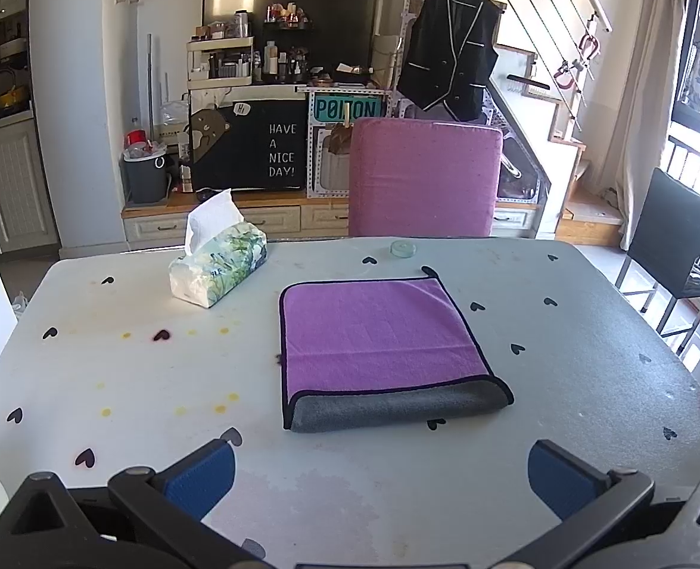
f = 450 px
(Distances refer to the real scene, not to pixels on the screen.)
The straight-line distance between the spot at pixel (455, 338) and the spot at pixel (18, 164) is 8.1 ft.
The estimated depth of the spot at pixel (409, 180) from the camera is 6.8 ft.
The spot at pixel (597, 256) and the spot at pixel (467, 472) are 8.6 ft apart.
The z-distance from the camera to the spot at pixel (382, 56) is 7.2 ft.
